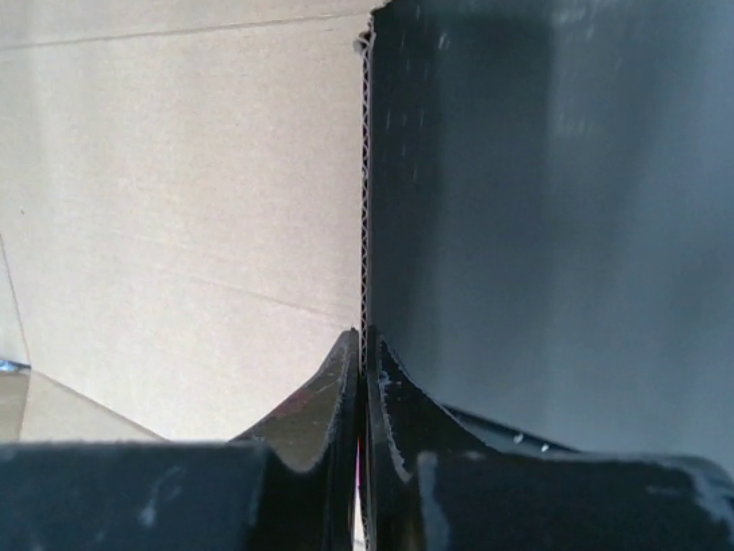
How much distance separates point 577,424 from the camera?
7.32 inches

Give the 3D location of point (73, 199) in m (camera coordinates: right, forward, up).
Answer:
(-0.164, 0.295, 0.042)

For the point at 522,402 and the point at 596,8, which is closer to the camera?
the point at 596,8

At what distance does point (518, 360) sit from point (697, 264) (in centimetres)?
6.7

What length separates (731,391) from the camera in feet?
0.504

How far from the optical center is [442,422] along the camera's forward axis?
8.5 cm

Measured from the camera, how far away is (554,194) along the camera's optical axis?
157mm

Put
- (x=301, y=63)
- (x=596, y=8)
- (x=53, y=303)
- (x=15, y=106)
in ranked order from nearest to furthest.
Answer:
(x=596, y=8), (x=301, y=63), (x=15, y=106), (x=53, y=303)

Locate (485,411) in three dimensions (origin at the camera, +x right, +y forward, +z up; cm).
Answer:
(4.7, 20.7, -5.4)

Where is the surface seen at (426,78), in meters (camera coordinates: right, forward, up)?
(0.019, 0.163, 0.061)

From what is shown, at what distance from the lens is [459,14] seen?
0.150m

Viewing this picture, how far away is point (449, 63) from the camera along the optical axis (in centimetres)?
15.7

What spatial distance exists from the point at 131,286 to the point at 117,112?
98 millimetres

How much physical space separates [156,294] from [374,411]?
22.7 centimetres

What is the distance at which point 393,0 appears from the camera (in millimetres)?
158

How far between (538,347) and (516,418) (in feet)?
0.114

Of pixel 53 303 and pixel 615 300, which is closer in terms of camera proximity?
pixel 615 300

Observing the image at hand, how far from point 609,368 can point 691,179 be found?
6.6 centimetres

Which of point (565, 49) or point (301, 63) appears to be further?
point (301, 63)

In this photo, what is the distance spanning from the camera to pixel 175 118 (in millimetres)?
227

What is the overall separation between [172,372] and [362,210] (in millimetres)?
177

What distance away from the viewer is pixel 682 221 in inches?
5.58

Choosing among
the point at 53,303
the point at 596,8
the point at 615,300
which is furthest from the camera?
the point at 53,303
